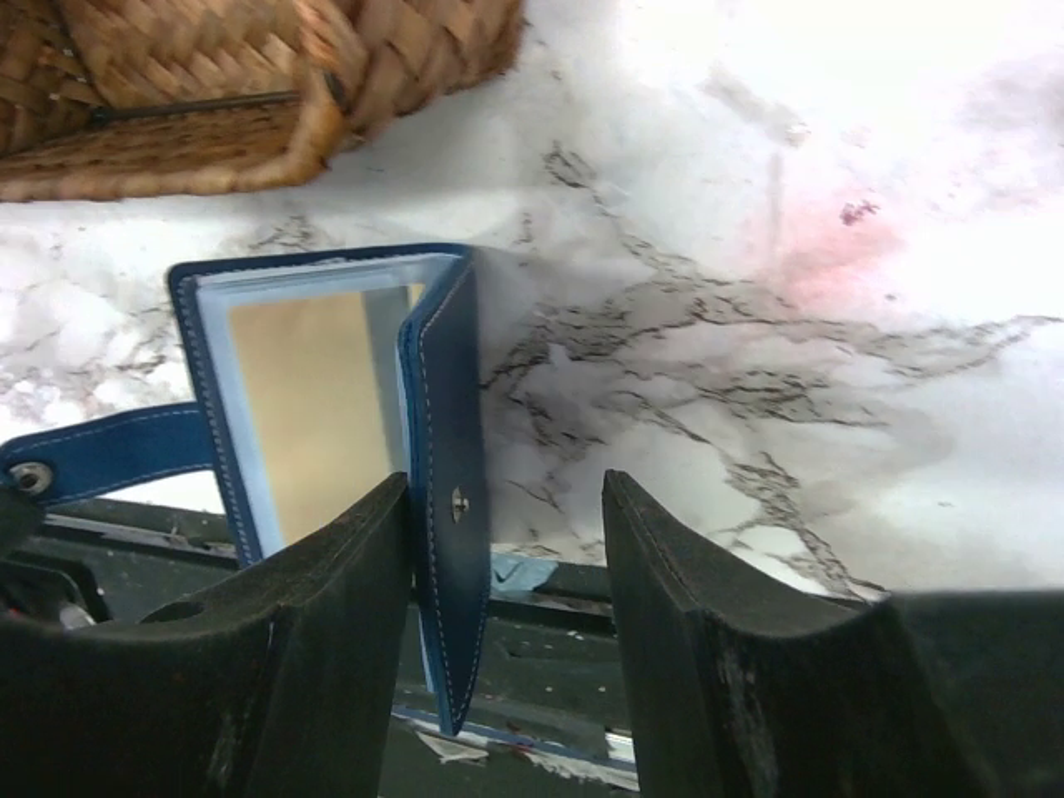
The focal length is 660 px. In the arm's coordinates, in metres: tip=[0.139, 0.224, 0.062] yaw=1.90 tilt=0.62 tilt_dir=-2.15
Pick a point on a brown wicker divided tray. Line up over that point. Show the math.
Brown wicker divided tray: at (135, 98)
Spot straight below the gripper: (583, 408)
Offset right in the picture ~ -0.147 m
Offset up in the picture ~ 0.086 m
Picture right, in the arm's axes = (cos(yaw), sin(yaw)) = (cos(1.90), sin(1.90)) = (-0.323, 0.946)
Picture up, in the arm's axes = (-sin(yaw), cos(yaw)) = (-0.946, -0.323)
Move = offset right * picture right + offset up * picture up = -0.147 * (-0.323, 0.946) + 0.086 * (-0.946, -0.323) = (-0.034, -0.167) m
Target = tip + move = (0.139, 0.224) + (-0.034, -0.167) = (0.105, 0.057) m
Distance to move = sqrt((-0.034)**2 + (-0.167)**2) = 0.170 m
Lined up already (within 0.02 m)? 0.170 >= 0.02, so no
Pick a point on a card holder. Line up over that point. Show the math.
Card holder: at (334, 364)
Spot straight below the gripper: (583, 408)
Offset right in the picture ~ -0.059 m
Offset up in the picture ~ 0.017 m
Picture right, in the arm's axes = (cos(yaw), sin(yaw)) = (cos(1.90), sin(1.90)) = (-0.323, 0.946)
Picture up, in the arm's axes = (-sin(yaw), cos(yaw)) = (-0.946, -0.323)
Move = offset right * picture right + offset up * picture up = -0.059 * (-0.323, 0.946) + 0.017 * (-0.946, -0.323) = (0.003, -0.061) m
Target = tip + move = (0.139, 0.224) + (0.003, -0.061) = (0.142, 0.163) m
Distance to move = sqrt(0.003**2 + (-0.061)**2) = 0.061 m
Lined up already (within 0.02 m)? 0.061 >= 0.02, so no
